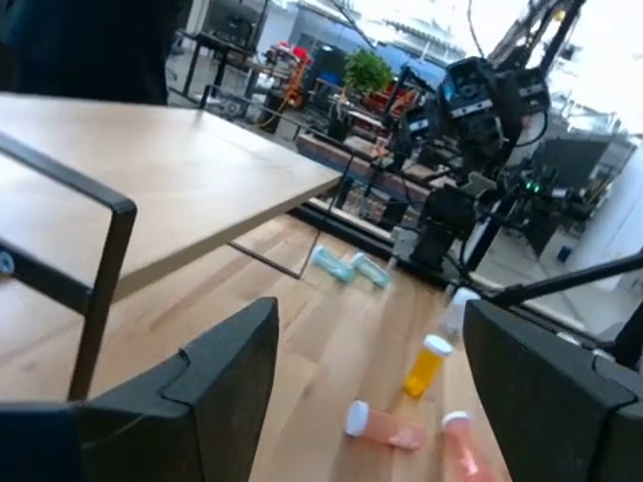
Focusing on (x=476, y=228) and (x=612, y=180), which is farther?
(x=612, y=180)

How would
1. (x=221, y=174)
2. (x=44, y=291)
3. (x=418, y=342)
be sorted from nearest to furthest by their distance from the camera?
(x=44, y=291) < (x=221, y=174) < (x=418, y=342)

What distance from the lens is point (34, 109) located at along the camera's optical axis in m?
0.29

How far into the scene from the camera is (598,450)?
6.0cm

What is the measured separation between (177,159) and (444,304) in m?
0.49

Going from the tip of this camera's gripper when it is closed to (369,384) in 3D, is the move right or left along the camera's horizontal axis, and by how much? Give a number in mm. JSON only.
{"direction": "right", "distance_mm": 31}

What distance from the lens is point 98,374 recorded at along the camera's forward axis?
0.30 meters

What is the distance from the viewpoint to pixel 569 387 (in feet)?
0.22

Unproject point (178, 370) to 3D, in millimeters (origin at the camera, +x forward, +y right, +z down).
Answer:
(68, -22, 20)

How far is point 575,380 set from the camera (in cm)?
6.5

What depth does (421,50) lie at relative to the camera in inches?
156.38

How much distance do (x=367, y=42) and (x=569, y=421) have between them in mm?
4430

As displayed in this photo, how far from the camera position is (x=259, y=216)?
28.2cm

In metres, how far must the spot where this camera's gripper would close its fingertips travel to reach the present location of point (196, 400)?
0.06

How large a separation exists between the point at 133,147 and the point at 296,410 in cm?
23.0

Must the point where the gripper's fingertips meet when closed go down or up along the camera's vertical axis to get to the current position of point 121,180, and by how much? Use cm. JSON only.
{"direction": "up", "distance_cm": 5.3}

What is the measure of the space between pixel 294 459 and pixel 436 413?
0.555ft

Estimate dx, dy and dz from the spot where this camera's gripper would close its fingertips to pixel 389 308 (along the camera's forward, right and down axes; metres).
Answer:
(0.477, 0.077, 0.072)

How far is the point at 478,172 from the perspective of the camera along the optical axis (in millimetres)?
611

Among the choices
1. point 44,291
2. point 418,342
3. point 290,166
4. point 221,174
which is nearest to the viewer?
point 44,291

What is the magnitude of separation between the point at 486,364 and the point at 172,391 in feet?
0.21

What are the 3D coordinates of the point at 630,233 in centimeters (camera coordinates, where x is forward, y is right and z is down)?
(398.5, 295.1, -7.1)

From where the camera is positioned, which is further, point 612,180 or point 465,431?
point 612,180

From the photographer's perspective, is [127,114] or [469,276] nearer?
[127,114]

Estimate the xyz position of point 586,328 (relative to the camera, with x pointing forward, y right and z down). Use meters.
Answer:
(0.773, 0.488, 0.162)

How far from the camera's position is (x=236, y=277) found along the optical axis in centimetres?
50.1

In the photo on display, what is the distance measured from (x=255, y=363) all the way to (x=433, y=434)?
0.35 meters
